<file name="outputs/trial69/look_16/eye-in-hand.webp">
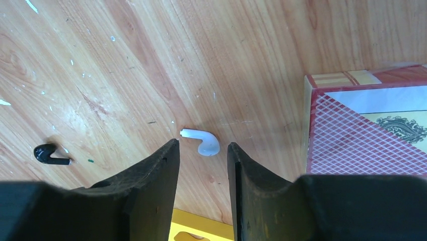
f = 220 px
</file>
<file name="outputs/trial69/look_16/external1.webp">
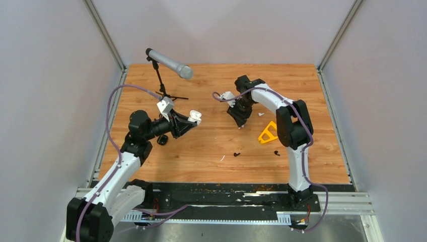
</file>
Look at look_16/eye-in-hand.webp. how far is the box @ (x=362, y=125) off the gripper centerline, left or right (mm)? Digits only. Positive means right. 89
